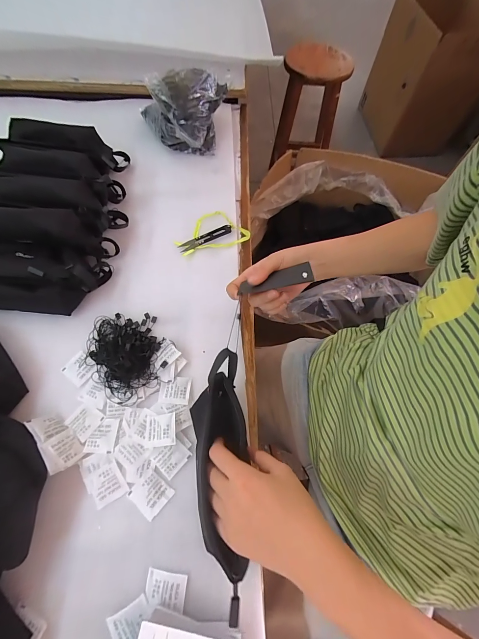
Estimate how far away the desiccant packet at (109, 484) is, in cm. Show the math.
Opposite edges: (90, 493), (122, 474)
Real span ≈ 4.4 cm
Span in pixels = √((122 - 90)² + (493 - 474)²) = 37 px
Focal length ≈ 280 px
Depth = focal length × real span / span in pixels = 280 × 4.4 / 37 = 33.3 cm
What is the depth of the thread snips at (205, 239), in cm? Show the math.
Opposite edges: (180, 250), (231, 227)
Real span ≈ 10.3 cm
Span in pixels = √((231 - 180)² + (250 - 227)²) = 56 px
Depth = focal length × real span / span in pixels = 280 × 10.3 / 56 = 51.5 cm
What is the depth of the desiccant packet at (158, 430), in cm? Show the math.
Opposite edges: (160, 415), (160, 447)
Real span ≈ 4.2 cm
Span in pixels = 447 - 415 = 32 px
Depth = focal length × real span / span in pixels = 280 × 4.2 / 32 = 36.8 cm
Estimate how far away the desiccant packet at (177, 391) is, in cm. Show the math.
Opposite edges: (159, 392), (190, 392)
Real span ≈ 4.4 cm
Span in pixels = 190 - 159 = 31 px
Depth = focal length × real span / span in pixels = 280 × 4.4 / 31 = 39.7 cm
